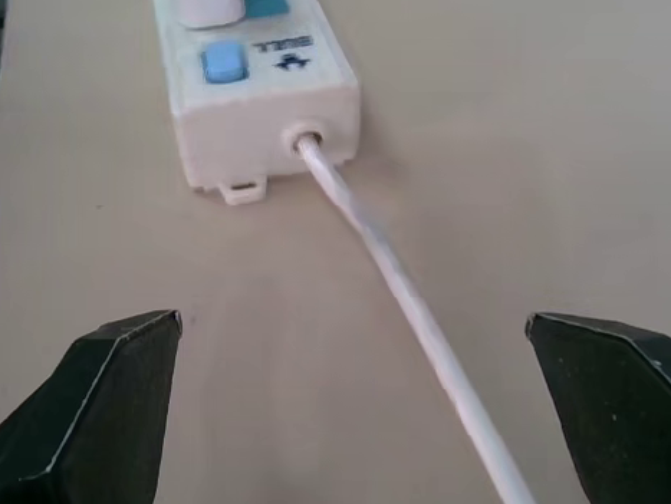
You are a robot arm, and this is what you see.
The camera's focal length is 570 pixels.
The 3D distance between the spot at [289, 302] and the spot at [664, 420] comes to 12.2cm.
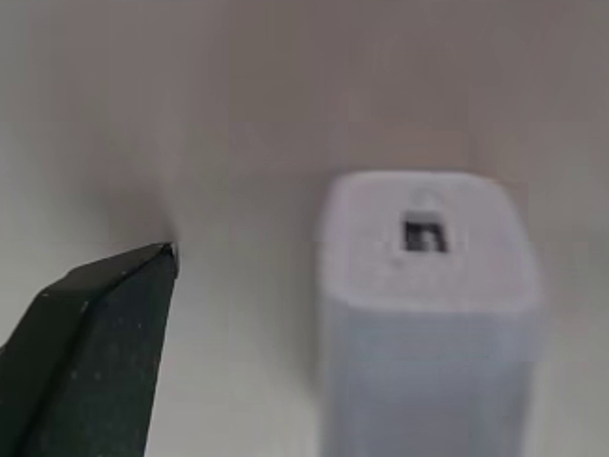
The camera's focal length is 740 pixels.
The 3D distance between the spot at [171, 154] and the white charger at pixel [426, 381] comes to 4.7cm.
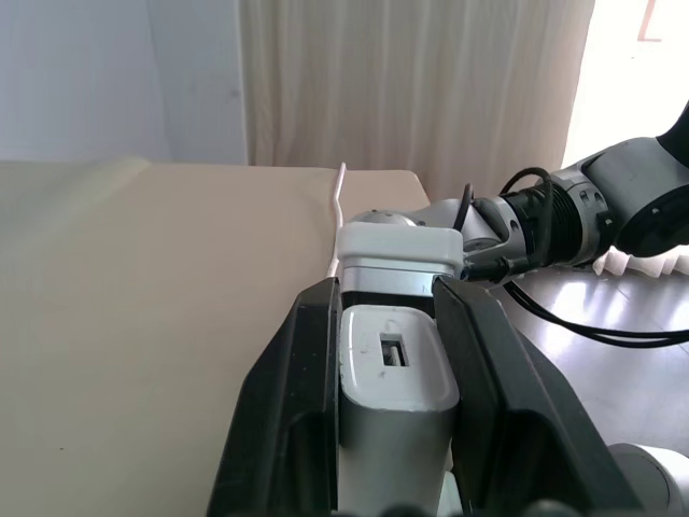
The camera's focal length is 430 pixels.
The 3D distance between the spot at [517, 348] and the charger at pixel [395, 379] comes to 2.2cm.
